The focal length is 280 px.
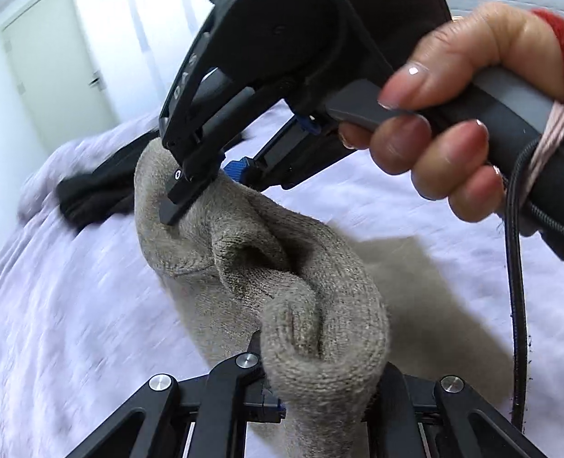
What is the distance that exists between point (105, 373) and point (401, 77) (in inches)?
16.39

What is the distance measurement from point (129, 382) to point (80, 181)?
0.541m

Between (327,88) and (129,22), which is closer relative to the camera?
(327,88)

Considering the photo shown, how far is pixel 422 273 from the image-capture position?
0.307 metres

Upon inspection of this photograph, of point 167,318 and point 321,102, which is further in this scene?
point 167,318

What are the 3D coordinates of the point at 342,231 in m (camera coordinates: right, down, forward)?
(0.084, 0.003, 0.387)

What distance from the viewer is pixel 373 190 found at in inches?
17.29

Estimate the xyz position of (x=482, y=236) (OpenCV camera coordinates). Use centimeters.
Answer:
(27.6, 1.1, 31.9)

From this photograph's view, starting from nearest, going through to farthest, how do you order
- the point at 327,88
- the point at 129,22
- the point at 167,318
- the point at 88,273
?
the point at 327,88 < the point at 167,318 < the point at 88,273 < the point at 129,22

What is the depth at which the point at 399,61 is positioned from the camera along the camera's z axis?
0.274 ft

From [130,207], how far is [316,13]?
0.584 metres

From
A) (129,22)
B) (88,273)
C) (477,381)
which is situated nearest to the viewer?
(477,381)

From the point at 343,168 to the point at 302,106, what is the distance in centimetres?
41.0

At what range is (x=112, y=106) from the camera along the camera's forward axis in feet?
6.307

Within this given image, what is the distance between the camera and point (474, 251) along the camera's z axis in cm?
30.6

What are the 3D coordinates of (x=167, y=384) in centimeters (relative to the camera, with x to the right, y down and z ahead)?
(-3.4, 4.4, 6.7)

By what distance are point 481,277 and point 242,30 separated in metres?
0.348

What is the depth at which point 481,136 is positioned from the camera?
6.5 centimetres

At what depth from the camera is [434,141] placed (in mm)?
76

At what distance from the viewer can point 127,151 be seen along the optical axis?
0.651 meters

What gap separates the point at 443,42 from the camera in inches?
2.55

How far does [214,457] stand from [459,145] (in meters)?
0.102

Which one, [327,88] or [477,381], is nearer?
[327,88]
